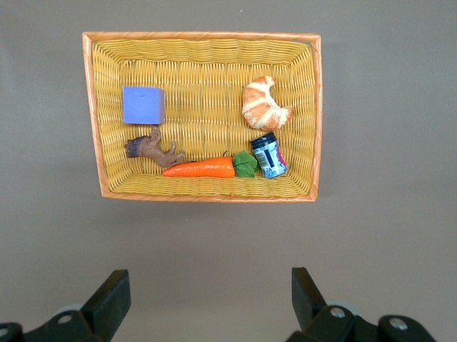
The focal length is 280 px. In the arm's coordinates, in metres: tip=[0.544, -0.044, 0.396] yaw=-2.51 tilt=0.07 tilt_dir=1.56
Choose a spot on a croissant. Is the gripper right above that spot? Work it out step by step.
Croissant: at (262, 113)
Where the gripper would land: (230, 171)
Offset right in the picture ≈ 0.058 m
Offset up in the picture ≈ 0.104 m
Picture right, in the arm's axes = (cos(yaw), sin(yaw)) = (cos(-2.51), sin(-2.51)) = (-0.807, -0.590)
Picture up, in the arm's axes = (-sin(yaw), cos(yaw)) = (0.590, -0.807)
Move = offset right × picture right + offset up × picture up = 0.058 × (-0.807, -0.590) + 0.104 × (0.590, -0.807) = (0.015, -0.118) m
Goal = tip + move = (0.544, -0.044) + (0.015, -0.118) = (0.559, -0.162) m
Distance to move = √(0.015² + (-0.118)²) = 0.119 m
Lined up (within 0.02 m)? 0.119 ≥ 0.02, so no
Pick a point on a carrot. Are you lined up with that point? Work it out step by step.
Carrot: at (219, 167)
Where the gripper would land: (230, 171)
Offset right in the picture ≈ -0.021 m
Offset up in the picture ≈ 0.009 m
Picture right, in the arm's axes = (cos(yaw), sin(yaw)) = (cos(-2.51), sin(-2.51)) = (-0.807, -0.590)
Picture up, in the arm's axes = (-sin(yaw), cos(yaw)) = (0.590, -0.807)
Move = offset right × picture right + offset up × picture up = -0.021 × (-0.807, -0.590) + 0.009 × (0.590, -0.807) = (0.022, 0.005) m
Goal = tip + move = (0.544, -0.044) + (0.022, 0.005) = (0.566, -0.039) m
Distance to move = √(0.022² + 0.005²) = 0.023 m
Lined up (within 0.02 m)? 0.023 ≥ 0.02, so no
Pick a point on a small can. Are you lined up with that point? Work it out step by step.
Small can: at (265, 146)
Where the gripper would land: (230, 171)
Offset right in the picture ≈ 0.064 m
Offset up in the picture ≈ 0.046 m
Picture right, in the arm's axes = (cos(yaw), sin(yaw)) = (cos(-2.51), sin(-2.51)) = (-0.807, -0.590)
Picture up, in the arm's axes = (-sin(yaw), cos(yaw)) = (0.590, -0.807)
Move = offset right × picture right + offset up × picture up = 0.064 × (-0.807, -0.590) + 0.046 × (0.590, -0.807) = (-0.025, -0.075) m
Goal = tip + move = (0.544, -0.044) + (-0.025, -0.075) = (0.519, -0.119) m
Distance to move = √((-0.025)² + (-0.075)²) = 0.079 m
Lined up (within 0.02 m)? 0.079 ≥ 0.02, so no
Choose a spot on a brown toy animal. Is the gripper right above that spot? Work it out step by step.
Brown toy animal: at (143, 146)
Where the gripper would land: (230, 171)
Offset right in the picture ≈ -0.160 m
Offset up in the picture ≈ 0.049 m
Picture right, in the arm's axes = (cos(yaw), sin(yaw)) = (cos(-2.51), sin(-2.51)) = (-0.807, -0.590)
Picture up, in the arm's axes = (-sin(yaw), cos(yaw)) = (0.590, -0.807)
Move = offset right × picture right + offset up × picture up = -0.160 × (-0.807, -0.590) + 0.049 × (0.590, -0.807) = (0.158, 0.055) m
Goal = tip + move = (0.544, -0.044) + (0.158, 0.055) = (0.702, 0.011) m
Distance to move = √(0.158² + 0.055²) = 0.167 m
Lined up (within 0.02 m)? 0.167 ≥ 0.02, so no
